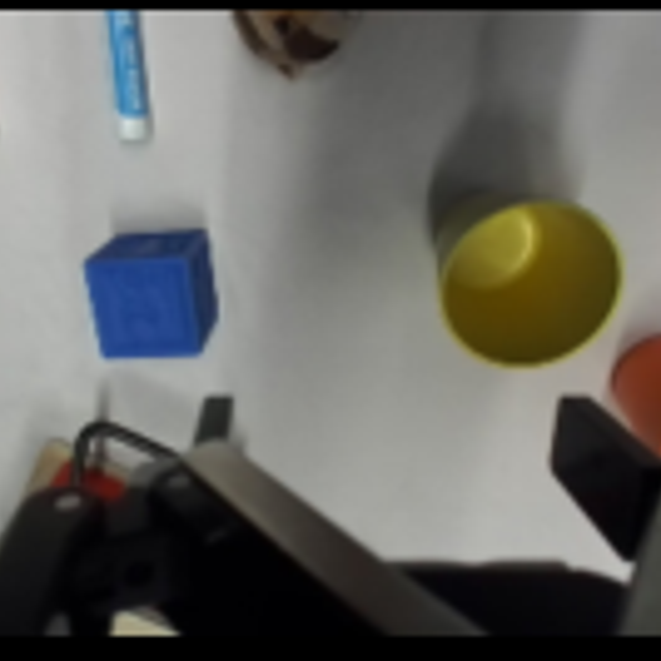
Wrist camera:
how far apart point column 529, row 171 and point column 2, row 121
Report lengths in centimeters. Just the number. Answer: 29.0
Is point column 529, row 171 less than 70 centimetres out from the lens? Answer: Yes
Check whether the distance from the camera to point column 320, row 57 exceeds 10 centimetres. Answer: Yes
Give the depth of point column 410, row 275 relative to the camera. Report lengths in centimeters. Just the number. Answer: 35.5
So how far is point column 12, row 47 from point column 241, row 429? Report lengths in centimeters. Just the number. Answer: 25.7
Say whether point column 241, row 429 sits closer to the lens than point column 12, row 47 does. Answer: No
How far apart, point to point, are point column 320, row 57 and point column 410, row 275? Report lengths in centimeters. Just the number. Answer: 13.4
What's the distance from my viewpoint to point column 2, row 121? Report lengths in centimeters. Just the number. Answer: 31.8
